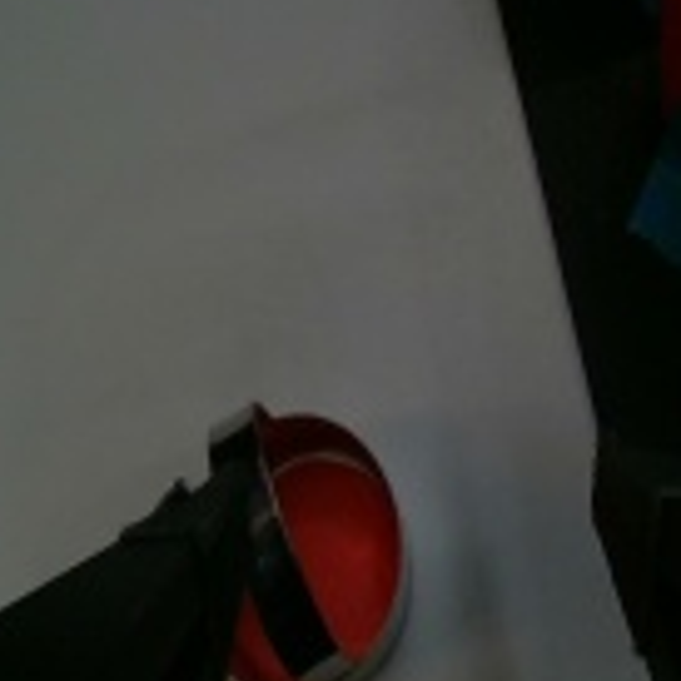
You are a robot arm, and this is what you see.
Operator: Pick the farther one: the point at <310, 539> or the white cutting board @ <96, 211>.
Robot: white cutting board @ <96, 211>
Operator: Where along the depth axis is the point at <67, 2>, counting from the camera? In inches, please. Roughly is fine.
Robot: 11
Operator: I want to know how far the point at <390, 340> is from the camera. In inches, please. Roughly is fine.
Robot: 9
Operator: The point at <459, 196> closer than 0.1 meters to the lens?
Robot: No
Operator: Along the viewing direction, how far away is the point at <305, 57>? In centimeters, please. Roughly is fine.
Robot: 26
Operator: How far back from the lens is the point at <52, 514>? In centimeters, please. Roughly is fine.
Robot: 23
